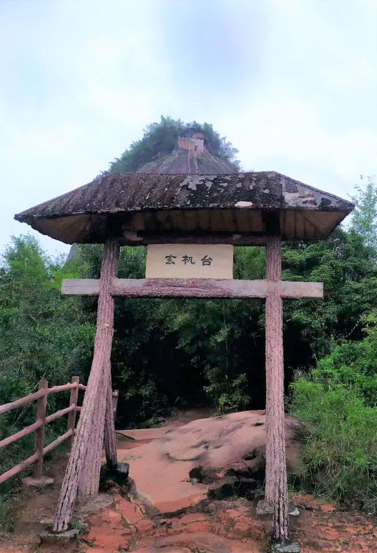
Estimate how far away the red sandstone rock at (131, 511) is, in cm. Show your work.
Edges: (120, 499), (137, 522)
Real size ≈ 29.3 cm
Apparent size = √((137 - 120)² + (522 - 499)²) = 29 px
Focal length ≈ 410 px
Depth = focal length × real size / apparent size = 410 × 29.3 / 29 = 414.2 cm
